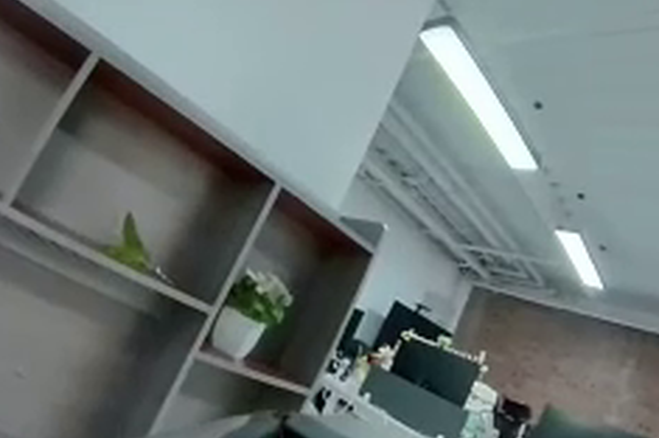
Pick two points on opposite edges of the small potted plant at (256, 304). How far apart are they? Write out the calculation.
Physical size ≈ 14.3 cm
Opposite edges: (232, 354), (272, 273)
Size in pixels = sqrt((272 - 232)^2 + (354 - 273)^2) = 90 px
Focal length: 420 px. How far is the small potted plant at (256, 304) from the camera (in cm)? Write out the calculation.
Depth = focal length * physical size / size in pixels = 420 * 14.3 / 90 = 66.7 cm
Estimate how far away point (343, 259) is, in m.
0.794
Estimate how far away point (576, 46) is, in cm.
184.4
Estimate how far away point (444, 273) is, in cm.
541.0
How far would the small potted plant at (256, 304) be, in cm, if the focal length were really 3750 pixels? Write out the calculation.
Depth = focal length * physical size / size in pixels = 3750 * 14.3 / 90 = 595.8 cm
